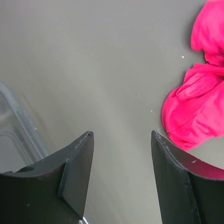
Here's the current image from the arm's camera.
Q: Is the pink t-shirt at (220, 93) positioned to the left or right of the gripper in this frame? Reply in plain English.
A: Right, as far as I can tell.
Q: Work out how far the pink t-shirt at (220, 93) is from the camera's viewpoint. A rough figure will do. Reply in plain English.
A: Somewhere near 36 cm.
